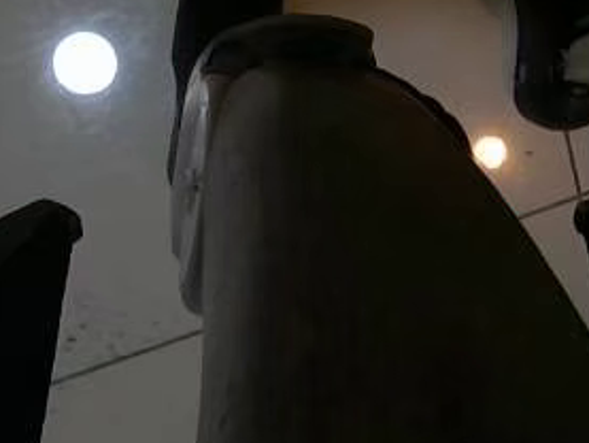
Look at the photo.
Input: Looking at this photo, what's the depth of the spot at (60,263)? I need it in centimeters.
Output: 10.9
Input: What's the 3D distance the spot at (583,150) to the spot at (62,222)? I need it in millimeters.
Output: 569
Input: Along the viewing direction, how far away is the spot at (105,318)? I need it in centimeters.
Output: 62.7
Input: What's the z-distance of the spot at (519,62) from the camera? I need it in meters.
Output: 0.573
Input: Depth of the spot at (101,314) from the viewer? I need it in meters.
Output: 0.625
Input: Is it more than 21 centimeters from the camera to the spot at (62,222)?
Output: Nope
